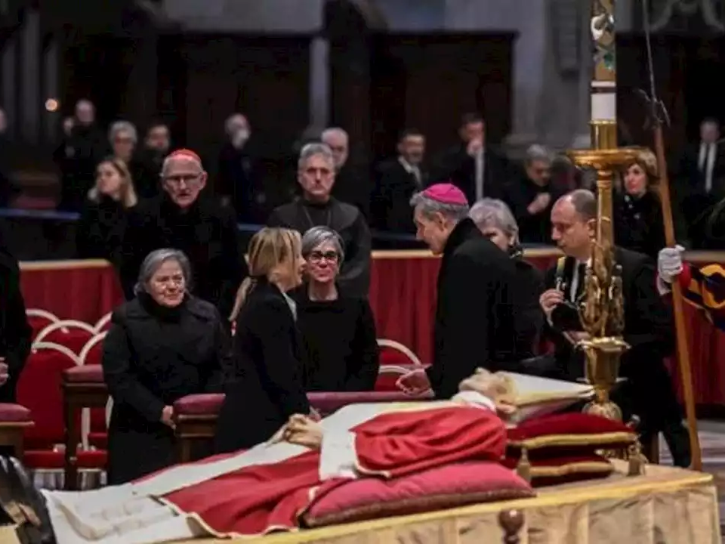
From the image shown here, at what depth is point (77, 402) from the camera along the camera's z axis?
21.2 m

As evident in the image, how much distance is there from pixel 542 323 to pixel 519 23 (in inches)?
1039

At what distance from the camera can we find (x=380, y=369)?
21.4m

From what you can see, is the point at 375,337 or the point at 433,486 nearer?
the point at 433,486

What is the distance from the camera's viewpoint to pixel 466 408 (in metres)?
14.9

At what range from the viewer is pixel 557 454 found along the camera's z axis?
49.9 ft

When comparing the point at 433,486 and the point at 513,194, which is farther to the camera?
the point at 513,194

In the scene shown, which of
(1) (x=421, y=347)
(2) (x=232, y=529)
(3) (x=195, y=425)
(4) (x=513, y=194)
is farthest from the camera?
(4) (x=513, y=194)

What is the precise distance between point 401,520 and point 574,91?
99.8 feet

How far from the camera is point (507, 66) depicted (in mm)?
45233

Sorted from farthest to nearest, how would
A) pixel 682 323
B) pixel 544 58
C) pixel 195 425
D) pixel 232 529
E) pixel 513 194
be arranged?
1. pixel 544 58
2. pixel 513 194
3. pixel 195 425
4. pixel 682 323
5. pixel 232 529

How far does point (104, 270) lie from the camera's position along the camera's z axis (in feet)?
90.8

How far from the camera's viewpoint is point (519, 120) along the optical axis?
4477cm

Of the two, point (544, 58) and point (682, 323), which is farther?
point (544, 58)

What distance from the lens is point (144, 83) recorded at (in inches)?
1904

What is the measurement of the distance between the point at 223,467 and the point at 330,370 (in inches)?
200

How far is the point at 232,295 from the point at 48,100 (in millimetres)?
26392

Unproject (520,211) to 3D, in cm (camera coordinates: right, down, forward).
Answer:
(113, -43, 3420)

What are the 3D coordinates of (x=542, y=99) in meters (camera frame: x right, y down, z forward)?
(1.67, -1.60, 44.58)

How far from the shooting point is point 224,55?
47864 millimetres

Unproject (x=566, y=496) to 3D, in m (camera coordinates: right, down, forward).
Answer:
(0.62, 0.68, 14.65)

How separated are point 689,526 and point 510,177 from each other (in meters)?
20.7

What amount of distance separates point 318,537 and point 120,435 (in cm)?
654
